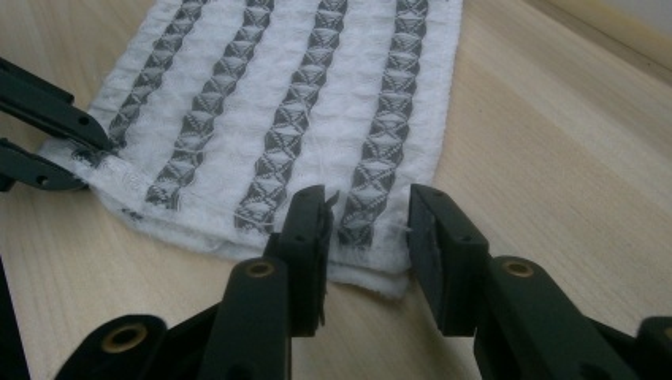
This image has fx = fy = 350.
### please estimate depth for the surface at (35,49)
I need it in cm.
I'd estimate 16.6 cm.

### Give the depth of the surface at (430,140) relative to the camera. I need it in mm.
Around 118 mm.

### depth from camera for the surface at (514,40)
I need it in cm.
The depth is 13.8 cm.

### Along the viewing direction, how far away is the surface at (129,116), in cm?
The depth is 13.6 cm.

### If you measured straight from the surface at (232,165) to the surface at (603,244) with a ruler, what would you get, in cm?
Straight line: 12.3 cm.

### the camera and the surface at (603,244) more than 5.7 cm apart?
Yep.

